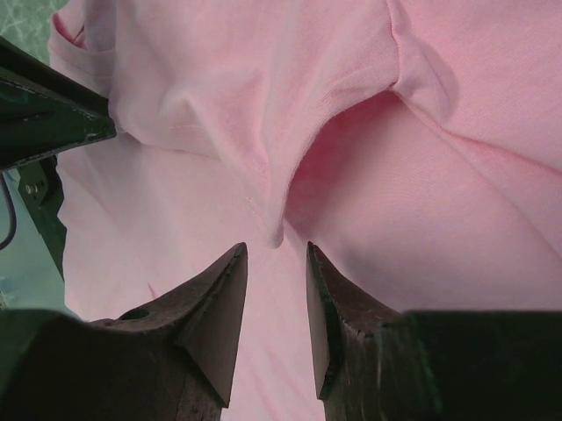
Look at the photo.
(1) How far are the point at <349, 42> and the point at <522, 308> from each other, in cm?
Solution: 11.6
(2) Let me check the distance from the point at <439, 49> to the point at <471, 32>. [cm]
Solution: 1.0
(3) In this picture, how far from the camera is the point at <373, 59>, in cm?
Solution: 11.8
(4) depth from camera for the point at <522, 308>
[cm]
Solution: 12.7
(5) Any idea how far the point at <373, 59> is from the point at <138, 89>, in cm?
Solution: 16.7
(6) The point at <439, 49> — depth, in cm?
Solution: 11.9
